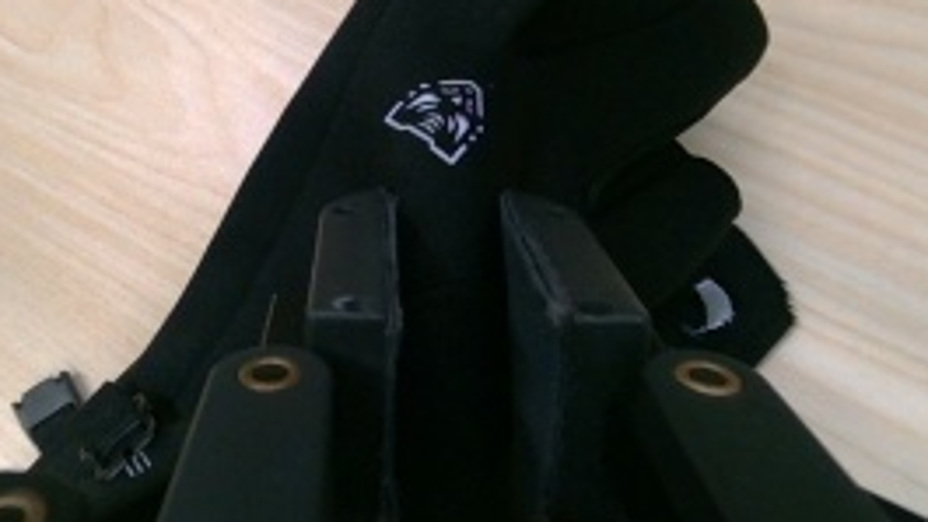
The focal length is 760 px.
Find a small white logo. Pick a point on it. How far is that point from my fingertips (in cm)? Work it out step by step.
Where the fingertips would meet: pixel (426, 255), depth ≈ 11.2 cm
Small white logo: pixel (435, 113), depth ≈ 9.5 cm
Ahead = object depth − fingertip depth = 9.5 − 11.2 = -1.7 cm
Right of the fingertips ≈ 0.0 cm
Down from the fingertips ≈ -1.9 cm
Distance = √(ahead² + right² + down²) = √((-1.7)² + 0.0² + (-1.9)²) = 2.5 cm
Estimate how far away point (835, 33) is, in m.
0.194
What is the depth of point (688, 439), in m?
0.061
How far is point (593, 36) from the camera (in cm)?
12.2
